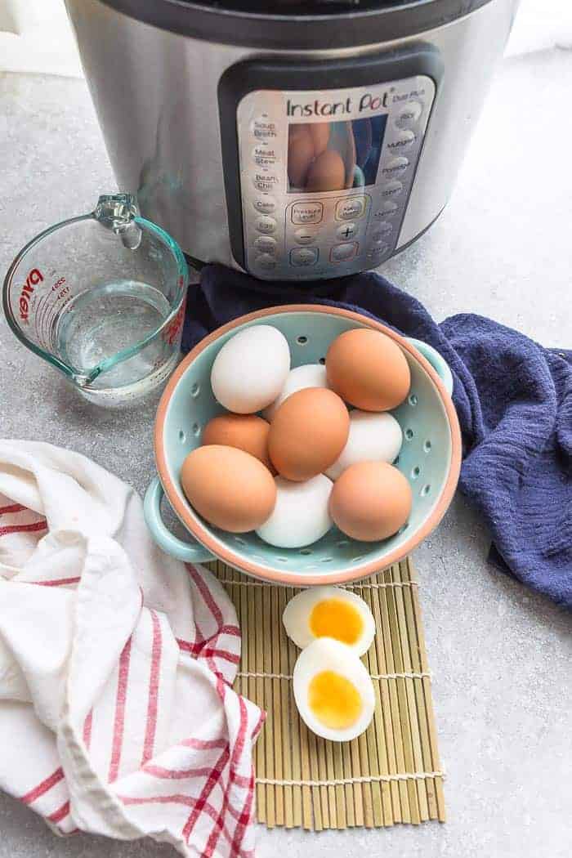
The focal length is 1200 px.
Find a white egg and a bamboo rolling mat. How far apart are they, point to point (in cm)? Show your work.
White egg: at (332, 690), depth: about 70.8 cm
Bamboo rolling mat: at (357, 764), depth: about 71.0 cm
Offset across the image: about 4.6 cm
Depth offset = 71.0 - 70.8 = 0.2 cm
Total distance = sqrt(offset across the image^2 + depth offset^2) = sqrt(4.6^2 + 0.2^2) = 4.6 cm
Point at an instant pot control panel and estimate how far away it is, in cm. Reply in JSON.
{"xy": [323, 160], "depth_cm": 66.9}
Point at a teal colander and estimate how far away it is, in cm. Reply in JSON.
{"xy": [335, 547], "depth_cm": 71.5}
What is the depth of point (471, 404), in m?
0.782
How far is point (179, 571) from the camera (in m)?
0.738
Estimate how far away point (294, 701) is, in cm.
72.3
